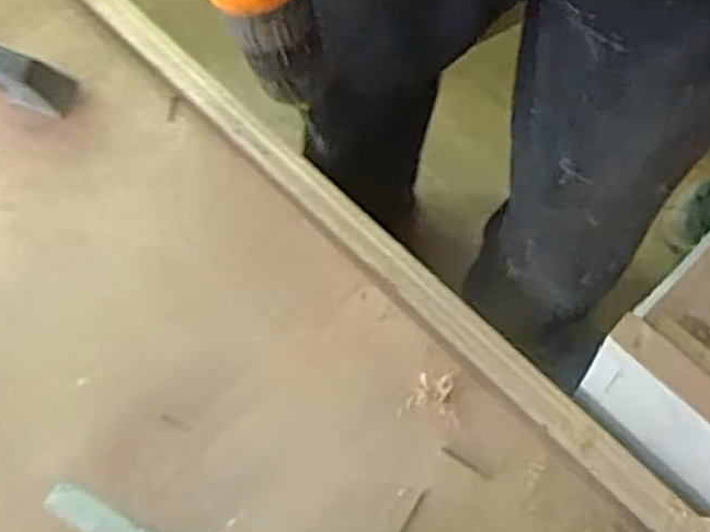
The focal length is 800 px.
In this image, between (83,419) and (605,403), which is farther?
(83,419)

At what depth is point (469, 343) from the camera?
0.730 metres

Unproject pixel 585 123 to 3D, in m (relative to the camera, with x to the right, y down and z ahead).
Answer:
(0.167, -0.103, 0.561)

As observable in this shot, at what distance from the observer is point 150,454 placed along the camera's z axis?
759 millimetres

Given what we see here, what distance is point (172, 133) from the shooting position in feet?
2.913

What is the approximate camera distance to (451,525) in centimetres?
70.2

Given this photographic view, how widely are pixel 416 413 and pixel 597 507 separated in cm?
17.6

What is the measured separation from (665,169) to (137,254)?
1.734 ft

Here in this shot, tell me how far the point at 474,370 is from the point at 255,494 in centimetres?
22.5

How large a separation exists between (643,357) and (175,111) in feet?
1.876

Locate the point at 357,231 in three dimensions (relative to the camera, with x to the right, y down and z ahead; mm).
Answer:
(4, -34, 764)

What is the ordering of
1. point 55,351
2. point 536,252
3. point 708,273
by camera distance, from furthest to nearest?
point 55,351 → point 536,252 → point 708,273

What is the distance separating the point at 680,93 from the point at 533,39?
0.523 feet

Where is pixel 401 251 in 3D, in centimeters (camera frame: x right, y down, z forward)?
(4.5, -1.5, 75.6)

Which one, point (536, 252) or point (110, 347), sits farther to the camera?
point (110, 347)

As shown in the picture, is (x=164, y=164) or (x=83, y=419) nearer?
(x=83, y=419)

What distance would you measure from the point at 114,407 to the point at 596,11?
0.556 m

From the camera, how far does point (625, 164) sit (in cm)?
56.3

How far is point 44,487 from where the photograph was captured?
0.752 meters

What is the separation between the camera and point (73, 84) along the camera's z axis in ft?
2.957

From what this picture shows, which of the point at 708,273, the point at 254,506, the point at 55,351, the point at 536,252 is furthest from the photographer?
the point at 55,351

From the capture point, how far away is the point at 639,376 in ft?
1.926

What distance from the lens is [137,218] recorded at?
33.71 inches
